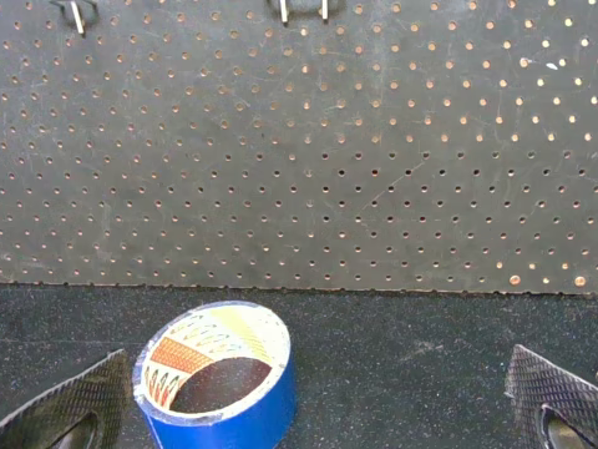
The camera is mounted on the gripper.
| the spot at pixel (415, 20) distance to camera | 10.9 inches |
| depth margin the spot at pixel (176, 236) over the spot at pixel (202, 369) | 2.6 inches |
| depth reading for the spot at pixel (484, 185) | 12.0 inches |
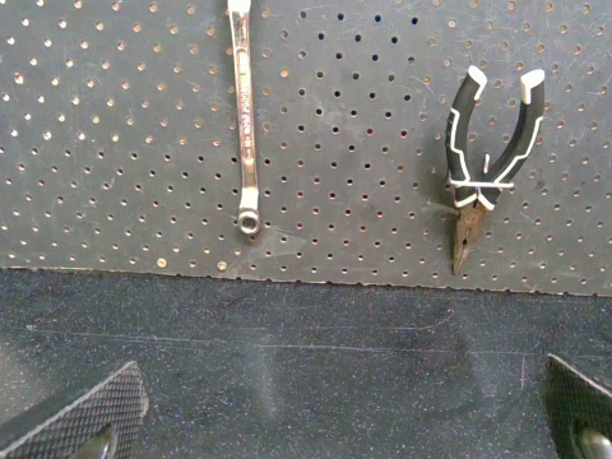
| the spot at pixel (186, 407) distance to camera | 10.1 inches |
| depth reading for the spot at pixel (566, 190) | 12.3 inches |
